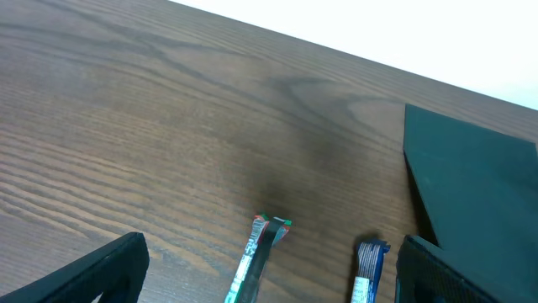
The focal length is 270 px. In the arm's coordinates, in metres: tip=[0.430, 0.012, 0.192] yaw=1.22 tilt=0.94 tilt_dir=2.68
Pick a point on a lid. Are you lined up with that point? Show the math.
Lid: pixel (480, 185)
Where the gripper would land if lowered vertically: (240, 274)
Gap right in the picture ≈ 0.301 m
Gap up in the picture ≈ 0.108 m
Picture right, in the arm's axes = (cos(yaw), sin(yaw)) = (cos(1.22), sin(1.22)) = (0.344, 0.939)
Picture up, in the arm's axes = (-sin(yaw), cos(yaw)) = (-0.939, 0.344)
Move = gap right × picture right + gap up × picture up = 0.301 × (0.344, 0.939) + 0.108 × (-0.939, 0.344) = (0.002, 0.320) m
Target = tip + move = (0.430, 0.012) + (0.002, 0.320) = (0.432, 0.332) m
Length of the move = √(0.002² + 0.320²) = 0.320 m
Lined up (within 0.02 m)? 0.320 ≥ 0.02, so no
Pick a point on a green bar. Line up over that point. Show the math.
Green bar: pixel (255, 263)
Where the gripper would land if lowered vertically: (240, 274)
Gap right in the picture ≈ 0.014 m
Gap up in the picture ≈ 0.009 m
Picture right, in the arm's axes = (cos(yaw), sin(yaw)) = (cos(1.22), sin(1.22)) = (0.344, 0.939)
Picture up, in the arm's axes = (-sin(yaw), cos(yaw)) = (-0.939, 0.344)
Move = gap right × picture right + gap up × picture up = 0.014 × (0.344, 0.939) + 0.009 × (-0.939, 0.344) = (-0.004, 0.016) m
Target = tip + move = (0.430, 0.012) + (-0.004, 0.016) = (0.426, 0.028) m
Length of the move = √((-0.004)² + 0.016²) = 0.016 m
Lined up before moving (within 0.02 m)? 0.016 < 0.02, so yes
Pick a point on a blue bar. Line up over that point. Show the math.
Blue bar: pixel (367, 273)
Where the gripper would land if lowered vertically: (240, 274)
Gap right in the picture ≈ 0.122 m
Gap up in the picture ≈ 0.002 m
Picture right, in the arm's axes = (cos(yaw), sin(yaw)) = (cos(1.22), sin(1.22)) = (0.344, 0.939)
Picture up, in the arm's axes = (-sin(yaw), cos(yaw)) = (-0.939, 0.344)
Move = gap right × picture right + gap up × picture up = 0.122 × (0.344, 0.939) + 0.002 × (-0.939, 0.344) = (0.040, 0.115) m
Target = tip + move = (0.430, 0.012) + (0.040, 0.115) = (0.470, 0.127) m
Length of the move = √(0.040² + 0.115²) = 0.122 m
Lined up before moving (within 0.02 m)? 0.122 ≥ 0.02, so no
